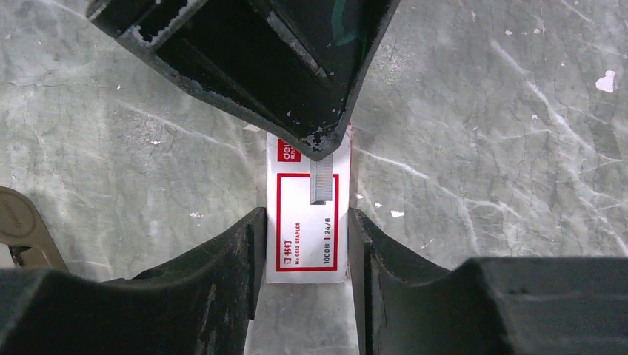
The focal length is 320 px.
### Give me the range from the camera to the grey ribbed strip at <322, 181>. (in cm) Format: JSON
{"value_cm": 14.0}

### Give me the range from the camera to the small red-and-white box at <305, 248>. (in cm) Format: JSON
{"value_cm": 14.1}

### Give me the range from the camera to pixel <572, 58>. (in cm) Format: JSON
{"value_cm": 16.9}

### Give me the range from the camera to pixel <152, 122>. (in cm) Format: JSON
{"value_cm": 14.8}

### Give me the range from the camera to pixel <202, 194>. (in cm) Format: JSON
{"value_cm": 15.1}

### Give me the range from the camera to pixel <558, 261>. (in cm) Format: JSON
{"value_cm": 3.4}

